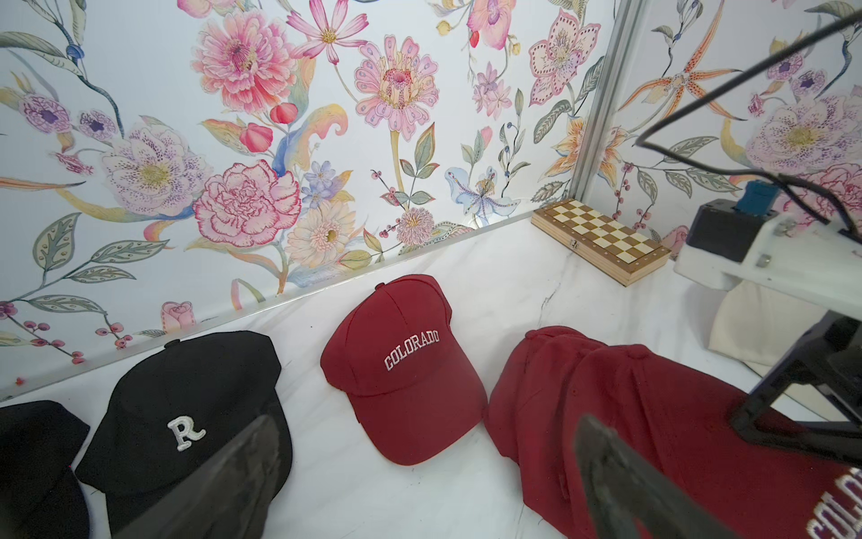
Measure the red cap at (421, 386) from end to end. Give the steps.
Actual size ≈ 18.9 cm
Opposite edges: (361, 303), (459, 437)
Size in pixels = sqrt((459 - 361)^2 + (437 - 303)^2) = 166 px
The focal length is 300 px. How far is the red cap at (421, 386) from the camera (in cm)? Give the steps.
Depth = focal length * actual size / size in pixels = 300 * 18.9 / 166 = 34.2 cm
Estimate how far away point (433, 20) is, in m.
0.477
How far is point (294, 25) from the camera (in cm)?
40.3
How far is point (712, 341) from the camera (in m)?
0.432
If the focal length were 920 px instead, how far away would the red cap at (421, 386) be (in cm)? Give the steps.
Depth = focal length * actual size / size in pixels = 920 * 18.9 / 166 = 104.7 cm
